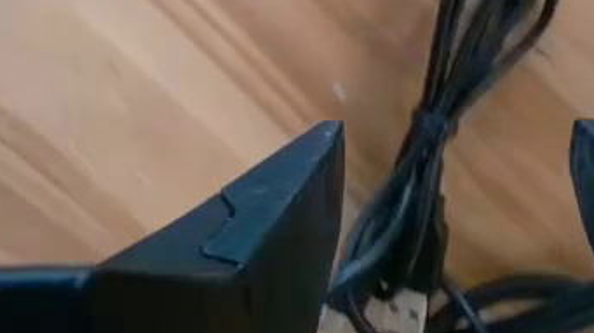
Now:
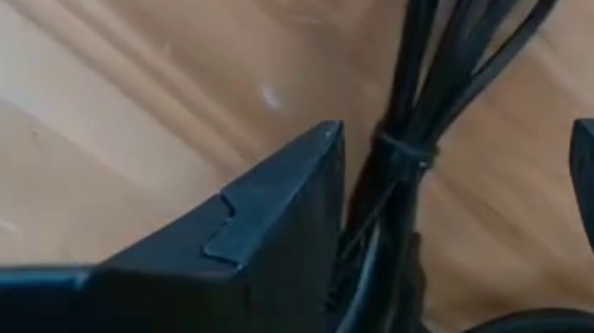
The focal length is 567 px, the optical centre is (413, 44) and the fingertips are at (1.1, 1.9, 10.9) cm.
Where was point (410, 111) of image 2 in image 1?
[438, 95]
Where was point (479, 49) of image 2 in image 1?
[491, 55]
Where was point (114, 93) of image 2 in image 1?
[229, 82]
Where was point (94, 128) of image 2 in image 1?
[212, 107]
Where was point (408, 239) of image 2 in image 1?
[434, 196]
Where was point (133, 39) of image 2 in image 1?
[247, 45]
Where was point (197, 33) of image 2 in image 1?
[291, 42]
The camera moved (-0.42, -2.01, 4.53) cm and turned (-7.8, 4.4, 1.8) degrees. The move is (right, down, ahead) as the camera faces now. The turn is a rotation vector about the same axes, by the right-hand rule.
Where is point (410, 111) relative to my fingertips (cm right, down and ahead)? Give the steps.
In image 1: (438, 95)
Lens distortion: small
Without the rotation = (438, 95) rotated by (7.8, -4.4, -1.8) degrees = (395, 18)
Shift in y = 18 - 111 = -93 px
Pixels from centre = 18 - 44 = -26 px
Depth = (focal length · move down - pixels from centre · move ahead) / shift = (567 · (-2.01) - (-26) · 4.53) / (-93) = (-1139.67 - (-117.78)) / (-93) = -1021.89 / (-93) = 11.0 cm
Right of the camera = (x - centre x) · depth / focal length = (410 - 413) · 11.0 / 567 = -0.1 cm
Down from the camera = (y - centre y) · depth / focal length = (111 - 44) · 11.0 / 567 = 1.3 cm
Offset = (right, down, depth) - fingertips = (-0.1, 1.3, 11.0) - (1.1, 1.9, 10.9) = (-1.2, -0.6, 0.1) cm
Between the fingers? yes
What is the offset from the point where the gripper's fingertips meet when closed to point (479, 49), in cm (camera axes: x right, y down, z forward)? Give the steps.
In image 1: (491, 55)
Lens distortion: small
Without the rotation = (491, 55) rotated by (7.8, -4.4, -1.8) degrees = (446, -24)
Shift in y = -24 - 49 = -73 px
Pixels from centre = -24 - 44 = -68 px
Depth = (focal length · move down - pixels from centre · move ahead) / shift = (567 · (-2.01) - (-68) · 4.53) / (-73) = (-1139.67 - (-308.04)) / (-73) = -831.63 / (-73) = 11.4 cm
Right of the camera = (x - centre x) · depth / focal length = (479 - 413) · 11.4 / 567 = 1.3 cm
Down from the camera = (y - centre y) · depth / focal length = (49 - 44) · 11.4 / 567 = 0.1 cm
Offset = (right, down, depth) - fingertips = (1.3, 0.1, 11.4) - (1.1, 1.9, 10.9) = (0.2, -1.8, 0.5) cm
Between the fingers? maybe
